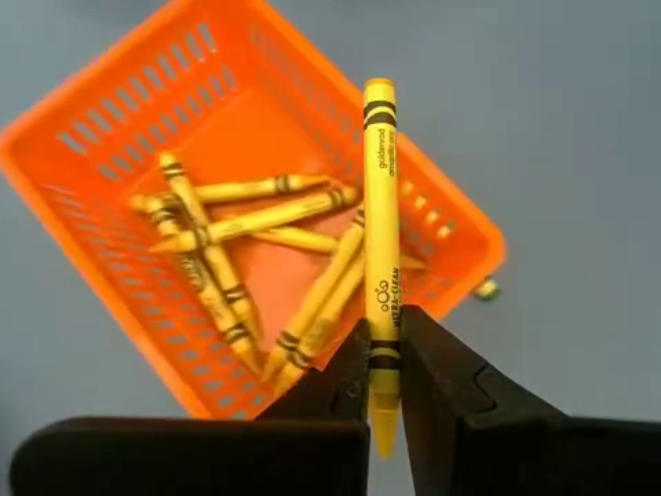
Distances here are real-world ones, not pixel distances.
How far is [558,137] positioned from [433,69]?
69mm

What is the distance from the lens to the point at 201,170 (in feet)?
0.709

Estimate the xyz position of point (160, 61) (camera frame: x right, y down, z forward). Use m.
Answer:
(-0.070, -0.077, 0.182)

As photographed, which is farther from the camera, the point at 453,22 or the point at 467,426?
the point at 453,22

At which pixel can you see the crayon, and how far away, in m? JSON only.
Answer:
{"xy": [380, 234], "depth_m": 0.108}

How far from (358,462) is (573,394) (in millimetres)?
195

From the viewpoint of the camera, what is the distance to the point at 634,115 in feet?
0.714

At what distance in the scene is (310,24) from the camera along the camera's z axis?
0.758ft

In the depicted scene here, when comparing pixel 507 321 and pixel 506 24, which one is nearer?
pixel 507 321

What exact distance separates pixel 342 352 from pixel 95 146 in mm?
163

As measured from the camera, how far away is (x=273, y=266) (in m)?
0.206

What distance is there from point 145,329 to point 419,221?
4.36 inches

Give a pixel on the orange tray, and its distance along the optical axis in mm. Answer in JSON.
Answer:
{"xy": [58, 138], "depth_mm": 175}

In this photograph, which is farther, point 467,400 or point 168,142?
point 168,142

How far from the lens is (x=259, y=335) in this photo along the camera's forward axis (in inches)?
7.79

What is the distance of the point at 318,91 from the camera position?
6.95 inches

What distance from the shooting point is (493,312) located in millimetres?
202

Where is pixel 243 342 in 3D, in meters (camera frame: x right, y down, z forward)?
(-0.037, 0.040, 0.189)

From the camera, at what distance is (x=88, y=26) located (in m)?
0.234
